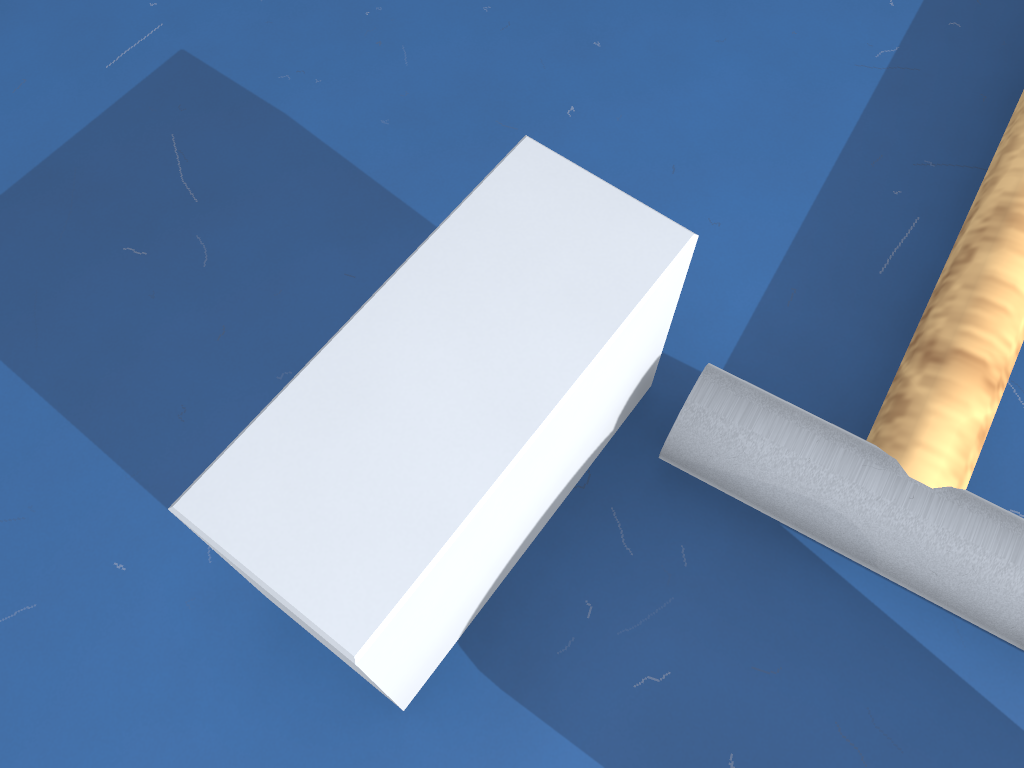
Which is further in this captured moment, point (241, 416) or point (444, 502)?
point (241, 416)

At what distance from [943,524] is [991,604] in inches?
0.79

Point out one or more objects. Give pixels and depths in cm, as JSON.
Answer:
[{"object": "box", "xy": [448, 416], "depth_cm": 16.2}]

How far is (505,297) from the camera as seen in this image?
173 millimetres

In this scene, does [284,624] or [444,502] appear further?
[284,624]

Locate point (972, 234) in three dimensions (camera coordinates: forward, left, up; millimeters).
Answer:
(240, -124, 40)

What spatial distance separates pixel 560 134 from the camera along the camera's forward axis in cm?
28.1

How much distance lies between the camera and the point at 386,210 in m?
0.269

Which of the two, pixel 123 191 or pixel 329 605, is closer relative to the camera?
pixel 329 605

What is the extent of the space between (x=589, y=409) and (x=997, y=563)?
96 millimetres

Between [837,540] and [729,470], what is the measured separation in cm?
2.9

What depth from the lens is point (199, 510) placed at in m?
0.154

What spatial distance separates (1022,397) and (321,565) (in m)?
0.194

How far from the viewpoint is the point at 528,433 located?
0.160m

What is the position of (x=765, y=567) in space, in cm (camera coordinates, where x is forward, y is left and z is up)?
(22.1, -6.3, -4.5)

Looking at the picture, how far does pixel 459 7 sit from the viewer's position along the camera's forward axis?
30.6 cm

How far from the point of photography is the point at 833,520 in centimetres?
20.5

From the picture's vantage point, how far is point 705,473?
216 millimetres
